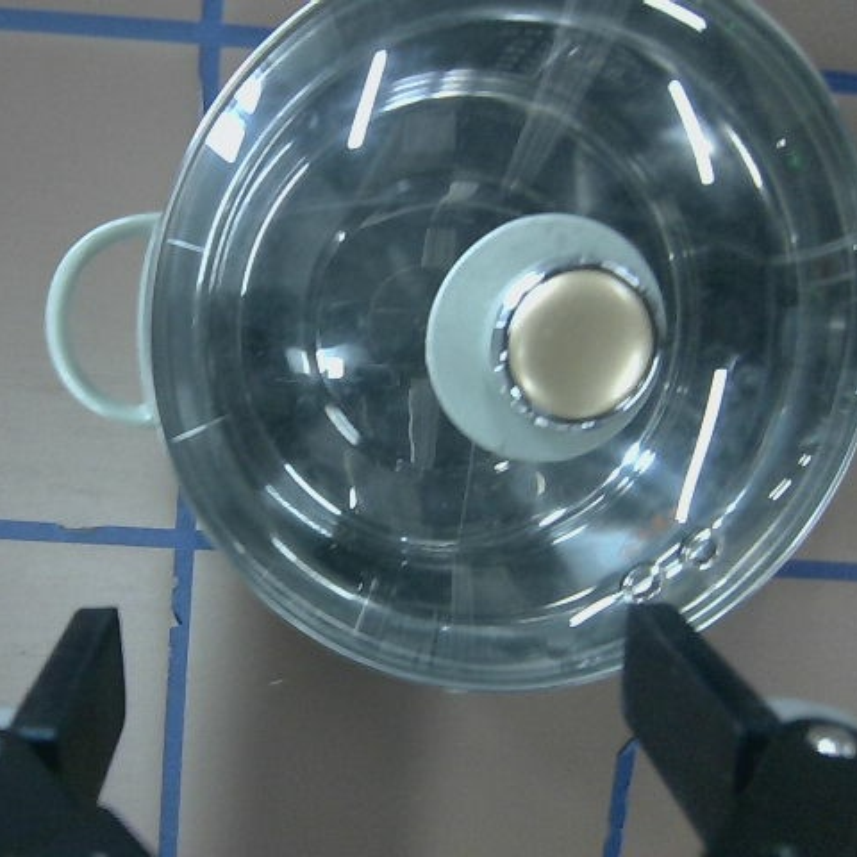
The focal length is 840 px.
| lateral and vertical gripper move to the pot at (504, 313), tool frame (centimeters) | right by 3.7, up by 5.4 |
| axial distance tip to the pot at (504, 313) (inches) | 2.8 |
